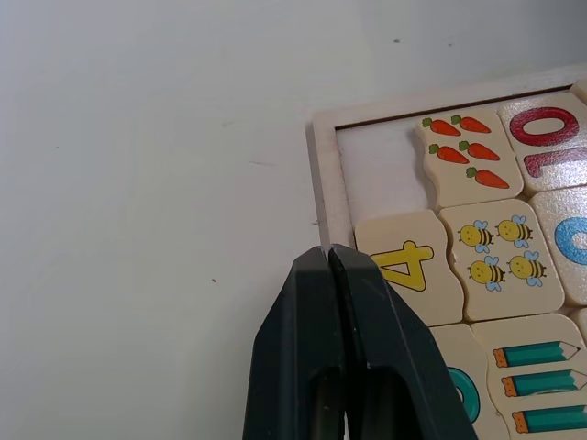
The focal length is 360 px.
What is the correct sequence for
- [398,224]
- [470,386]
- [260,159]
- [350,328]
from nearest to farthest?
[350,328] < [470,386] < [398,224] < [260,159]

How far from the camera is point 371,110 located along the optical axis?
139mm

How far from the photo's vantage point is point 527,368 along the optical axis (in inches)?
3.77

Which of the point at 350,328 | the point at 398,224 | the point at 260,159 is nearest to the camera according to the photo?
the point at 350,328

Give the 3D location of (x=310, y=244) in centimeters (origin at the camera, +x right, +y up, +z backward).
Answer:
(0.6, -0.8, -12.3)

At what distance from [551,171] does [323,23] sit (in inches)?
4.41

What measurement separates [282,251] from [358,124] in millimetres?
57

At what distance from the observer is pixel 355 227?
0.398 ft

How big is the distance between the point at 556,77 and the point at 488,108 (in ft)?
0.088

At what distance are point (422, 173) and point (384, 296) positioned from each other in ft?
0.217

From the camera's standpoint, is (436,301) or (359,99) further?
(359,99)

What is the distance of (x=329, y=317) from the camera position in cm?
6.8

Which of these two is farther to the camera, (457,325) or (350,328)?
(457,325)

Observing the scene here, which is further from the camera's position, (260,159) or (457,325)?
(260,159)

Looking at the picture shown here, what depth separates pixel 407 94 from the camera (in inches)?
5.47

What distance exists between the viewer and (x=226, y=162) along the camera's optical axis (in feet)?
0.467

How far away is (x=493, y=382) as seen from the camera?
96 millimetres

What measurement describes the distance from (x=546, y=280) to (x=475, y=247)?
0.068 feet

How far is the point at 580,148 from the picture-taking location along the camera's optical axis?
11.6 cm

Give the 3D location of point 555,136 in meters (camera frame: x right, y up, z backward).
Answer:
(0.089, 0.028, -0.119)

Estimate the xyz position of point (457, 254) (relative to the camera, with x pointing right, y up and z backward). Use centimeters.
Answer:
(5.1, -1.1, -11.1)

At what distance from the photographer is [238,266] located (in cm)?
12.5
